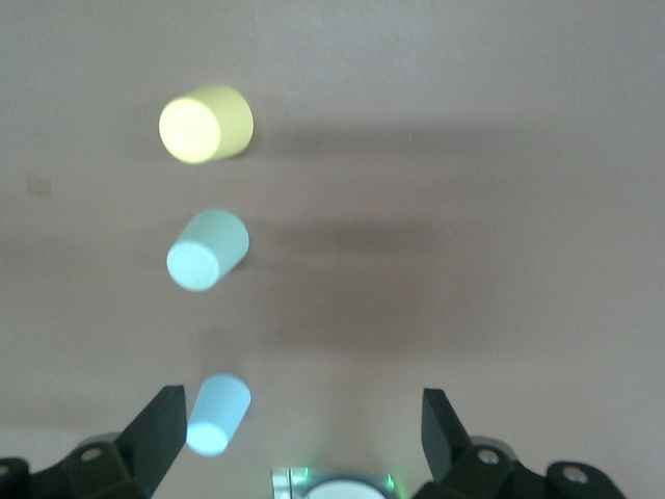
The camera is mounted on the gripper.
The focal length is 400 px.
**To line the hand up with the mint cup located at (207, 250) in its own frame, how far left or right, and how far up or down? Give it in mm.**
117 millimetres left; 32 millimetres up

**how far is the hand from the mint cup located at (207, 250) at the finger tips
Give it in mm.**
279 millimetres

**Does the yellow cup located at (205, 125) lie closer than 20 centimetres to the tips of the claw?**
No

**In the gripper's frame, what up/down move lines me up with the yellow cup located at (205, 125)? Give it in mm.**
148 millimetres up

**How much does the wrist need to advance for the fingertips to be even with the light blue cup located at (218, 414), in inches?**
13.2 inches

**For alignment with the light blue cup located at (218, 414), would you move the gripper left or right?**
Left

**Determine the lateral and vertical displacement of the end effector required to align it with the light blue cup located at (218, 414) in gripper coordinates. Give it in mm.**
137 millimetres left; 192 millimetres down

